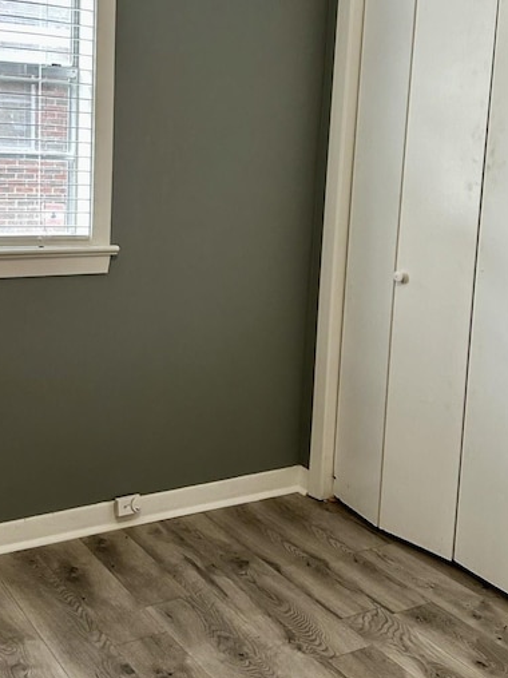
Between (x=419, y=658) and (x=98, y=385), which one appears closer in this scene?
(x=419, y=658)

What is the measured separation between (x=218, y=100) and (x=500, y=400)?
1323mm

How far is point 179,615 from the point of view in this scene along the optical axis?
265cm

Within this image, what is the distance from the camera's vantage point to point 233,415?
3.35 meters

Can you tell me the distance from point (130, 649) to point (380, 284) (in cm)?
142

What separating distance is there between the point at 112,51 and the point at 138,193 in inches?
17.9

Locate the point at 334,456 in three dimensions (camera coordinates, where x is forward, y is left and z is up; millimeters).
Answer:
(3458, -298, -431)

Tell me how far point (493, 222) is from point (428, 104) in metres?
0.45

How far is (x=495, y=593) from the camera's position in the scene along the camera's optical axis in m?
2.88

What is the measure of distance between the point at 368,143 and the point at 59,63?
108 centimetres

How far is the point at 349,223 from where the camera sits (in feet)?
10.7

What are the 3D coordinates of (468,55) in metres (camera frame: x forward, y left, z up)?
(2.73, -0.65, 0.85)

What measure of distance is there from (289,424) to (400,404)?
0.54m

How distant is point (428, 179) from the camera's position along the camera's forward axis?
9.57 ft

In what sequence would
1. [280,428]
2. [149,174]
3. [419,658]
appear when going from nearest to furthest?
[419,658] < [149,174] < [280,428]

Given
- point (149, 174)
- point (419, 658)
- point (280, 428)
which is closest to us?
point (419, 658)

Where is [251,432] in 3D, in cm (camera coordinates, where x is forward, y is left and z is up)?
(342, 1, -34)

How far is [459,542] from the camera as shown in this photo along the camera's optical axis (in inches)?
117

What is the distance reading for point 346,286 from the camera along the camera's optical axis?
3.31 meters

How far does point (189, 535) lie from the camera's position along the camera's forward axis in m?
3.15

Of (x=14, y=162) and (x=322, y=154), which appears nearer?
(x=14, y=162)

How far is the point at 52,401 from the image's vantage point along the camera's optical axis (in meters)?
2.95

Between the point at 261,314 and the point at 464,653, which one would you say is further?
the point at 261,314
